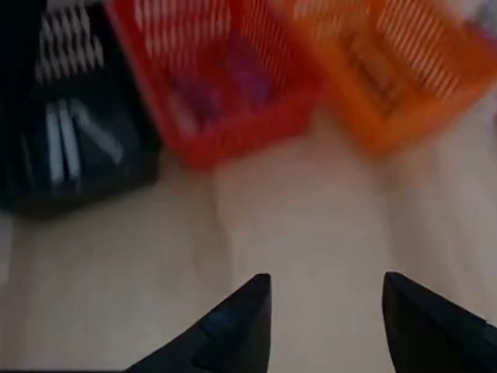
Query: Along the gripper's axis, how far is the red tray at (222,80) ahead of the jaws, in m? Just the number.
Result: 0.252
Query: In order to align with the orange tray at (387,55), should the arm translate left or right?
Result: right
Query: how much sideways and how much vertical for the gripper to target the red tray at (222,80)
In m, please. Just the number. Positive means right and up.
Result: (-0.070, 0.052)
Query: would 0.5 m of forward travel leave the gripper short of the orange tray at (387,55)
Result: no
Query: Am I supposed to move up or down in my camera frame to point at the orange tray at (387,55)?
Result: up
